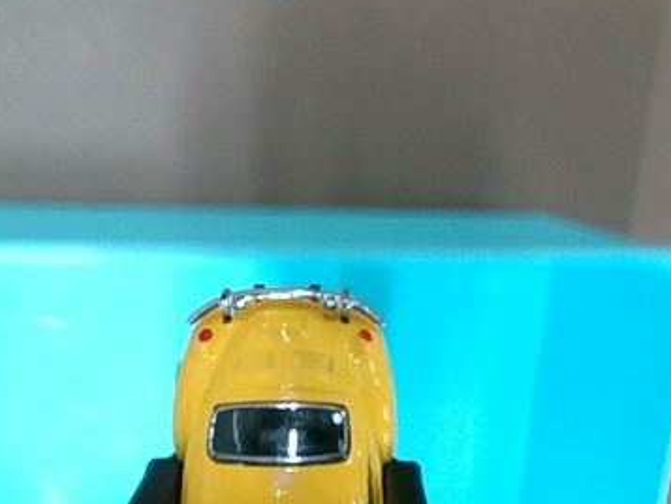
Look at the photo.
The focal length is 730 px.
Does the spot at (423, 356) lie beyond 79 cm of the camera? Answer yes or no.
no
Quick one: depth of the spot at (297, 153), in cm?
approximately 32.2 cm
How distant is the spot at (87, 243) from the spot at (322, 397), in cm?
approximately 12.0 cm
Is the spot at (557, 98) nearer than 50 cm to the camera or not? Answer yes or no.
yes
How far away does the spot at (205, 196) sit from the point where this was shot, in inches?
approximately 12.6 in
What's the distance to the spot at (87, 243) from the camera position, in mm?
approximately 228 mm
